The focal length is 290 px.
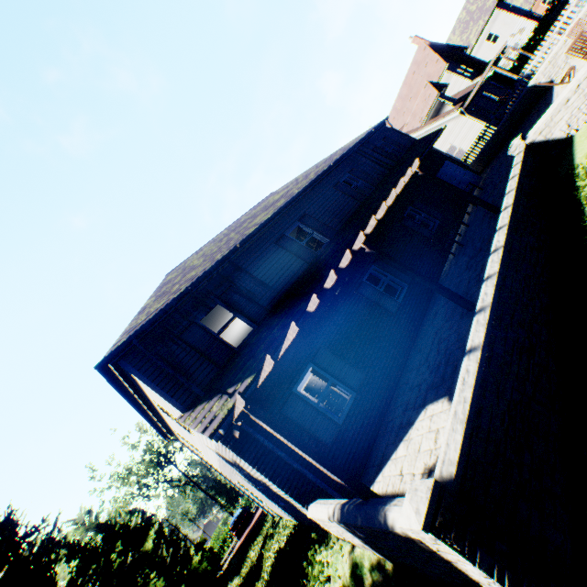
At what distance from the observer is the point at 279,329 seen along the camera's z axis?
8.12m

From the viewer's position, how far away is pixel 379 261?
11.7m

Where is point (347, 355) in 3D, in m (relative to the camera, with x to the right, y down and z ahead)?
(1.67, 1.92, 9.11)

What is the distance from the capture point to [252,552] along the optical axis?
15.4 m

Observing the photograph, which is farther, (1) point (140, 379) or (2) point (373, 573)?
(1) point (140, 379)

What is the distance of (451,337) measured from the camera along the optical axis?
7113 mm

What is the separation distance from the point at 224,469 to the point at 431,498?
1199 centimetres

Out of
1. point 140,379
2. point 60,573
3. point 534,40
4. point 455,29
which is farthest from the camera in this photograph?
point 455,29

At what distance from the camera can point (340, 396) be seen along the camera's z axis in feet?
48.3

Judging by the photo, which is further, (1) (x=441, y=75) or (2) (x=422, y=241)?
(1) (x=441, y=75)

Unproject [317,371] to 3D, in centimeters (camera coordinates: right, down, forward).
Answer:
(72, 229, 866)

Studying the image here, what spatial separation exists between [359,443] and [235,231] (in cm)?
1054

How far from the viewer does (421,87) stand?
1281 inches

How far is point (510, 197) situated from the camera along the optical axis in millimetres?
6391

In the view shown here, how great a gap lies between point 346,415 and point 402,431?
1775 millimetres

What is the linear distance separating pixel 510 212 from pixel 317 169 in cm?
1229

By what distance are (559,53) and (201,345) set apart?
19.8 m

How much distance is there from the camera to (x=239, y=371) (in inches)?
293

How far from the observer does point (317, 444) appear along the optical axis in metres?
7.50

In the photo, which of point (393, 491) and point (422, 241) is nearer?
point (393, 491)

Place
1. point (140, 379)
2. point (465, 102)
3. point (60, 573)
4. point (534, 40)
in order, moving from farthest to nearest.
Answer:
1. point (534, 40)
2. point (465, 102)
3. point (60, 573)
4. point (140, 379)

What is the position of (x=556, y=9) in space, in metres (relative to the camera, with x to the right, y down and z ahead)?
(26.47, -28.59, 29.56)

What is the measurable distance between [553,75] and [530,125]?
349 cm
